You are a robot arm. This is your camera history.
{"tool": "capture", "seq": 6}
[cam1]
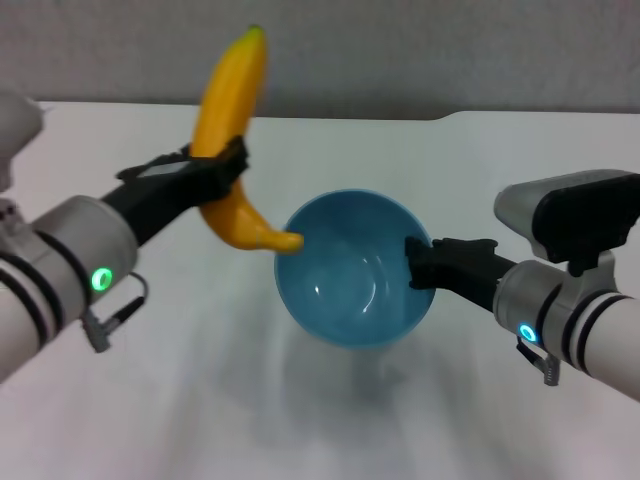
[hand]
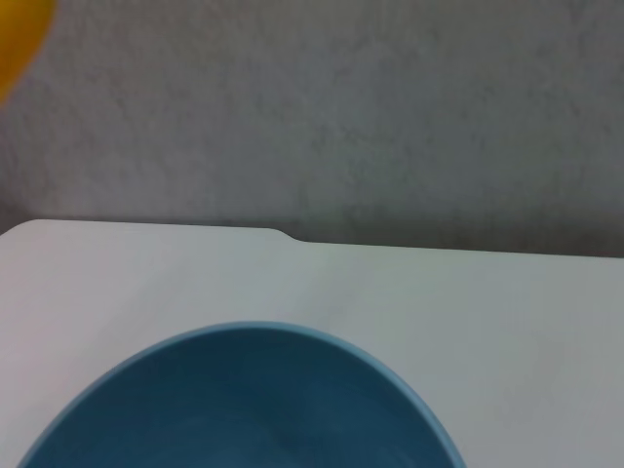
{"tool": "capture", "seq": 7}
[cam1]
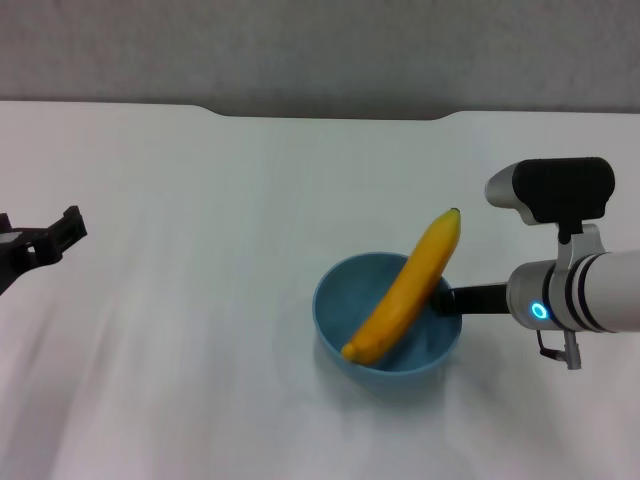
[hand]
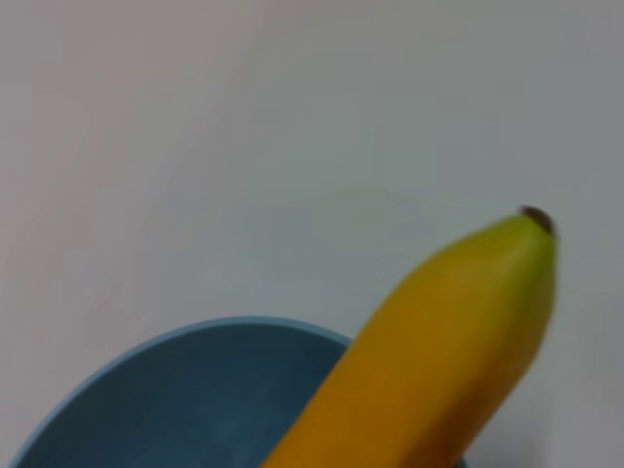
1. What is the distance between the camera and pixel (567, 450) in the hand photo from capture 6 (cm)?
It's roughly 33.8 cm from the lens.
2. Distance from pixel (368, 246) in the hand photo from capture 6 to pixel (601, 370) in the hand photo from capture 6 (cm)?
Best guess: 24.7 cm.
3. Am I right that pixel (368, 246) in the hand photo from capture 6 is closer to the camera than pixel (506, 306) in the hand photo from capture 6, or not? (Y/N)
N
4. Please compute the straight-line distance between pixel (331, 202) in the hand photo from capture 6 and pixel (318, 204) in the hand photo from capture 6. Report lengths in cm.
That's roughly 1.7 cm.
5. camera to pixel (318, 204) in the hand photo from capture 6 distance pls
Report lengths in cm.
About 63.1 cm from the camera.
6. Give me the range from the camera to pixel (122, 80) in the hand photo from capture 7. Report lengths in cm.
The camera is 44.0 cm from pixel (122, 80) in the hand photo from capture 7.
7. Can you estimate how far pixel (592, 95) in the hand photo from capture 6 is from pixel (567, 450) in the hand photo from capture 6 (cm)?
They're about 27.3 cm apart.
